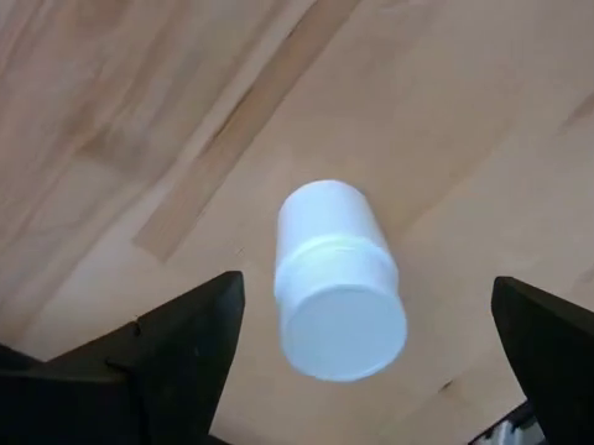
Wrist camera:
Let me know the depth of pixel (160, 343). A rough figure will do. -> approx. 69 mm
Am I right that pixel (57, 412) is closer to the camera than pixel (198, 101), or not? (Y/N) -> Y
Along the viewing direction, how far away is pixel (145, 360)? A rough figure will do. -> approx. 64 mm
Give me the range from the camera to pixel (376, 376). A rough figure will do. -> approx. 223 mm
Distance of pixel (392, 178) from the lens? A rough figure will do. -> approx. 169 mm
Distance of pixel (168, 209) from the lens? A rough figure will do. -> approx. 173 mm
